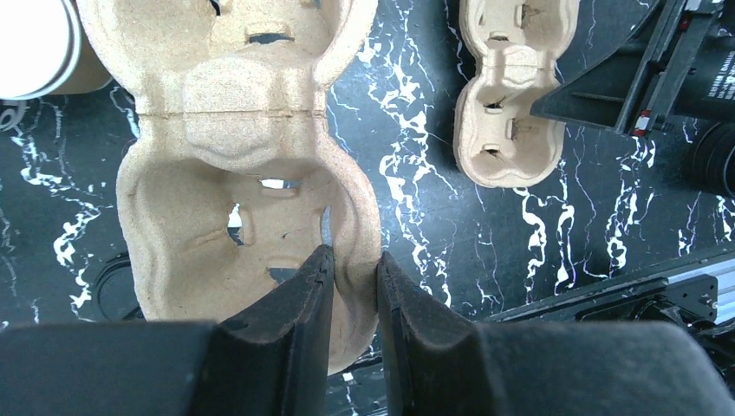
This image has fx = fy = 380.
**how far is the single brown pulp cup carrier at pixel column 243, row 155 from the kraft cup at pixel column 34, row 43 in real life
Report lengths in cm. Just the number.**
20.3

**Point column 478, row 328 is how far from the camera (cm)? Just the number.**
3.4

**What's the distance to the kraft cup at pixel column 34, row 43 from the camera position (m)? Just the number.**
0.225

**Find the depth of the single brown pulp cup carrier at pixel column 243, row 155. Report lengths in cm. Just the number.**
12.9

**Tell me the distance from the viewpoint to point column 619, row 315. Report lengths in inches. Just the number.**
18.5

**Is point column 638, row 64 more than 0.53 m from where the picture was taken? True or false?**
false

